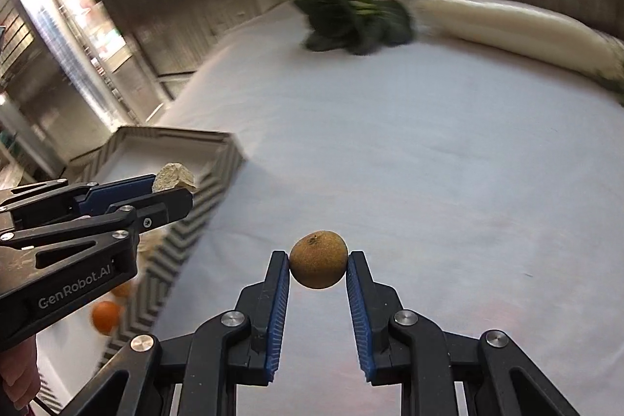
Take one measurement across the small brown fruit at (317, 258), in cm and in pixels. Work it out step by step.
True span ≈ 2.3 cm
Opposite edges: (308, 234), (329, 286)
Span in pixels = sqrt((329 - 308)^2 + (286 - 234)^2) = 56 px
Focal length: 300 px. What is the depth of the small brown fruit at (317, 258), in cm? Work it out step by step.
Distance = focal length * true span / span in pixels = 300 * 2.3 / 56 = 12.3 cm
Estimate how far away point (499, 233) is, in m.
0.189
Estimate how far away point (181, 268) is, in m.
0.238
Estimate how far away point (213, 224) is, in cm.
26.0
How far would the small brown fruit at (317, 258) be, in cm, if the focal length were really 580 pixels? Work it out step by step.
Distance = focal length * true span / span in pixels = 580 * 2.3 / 56 = 23.8 cm
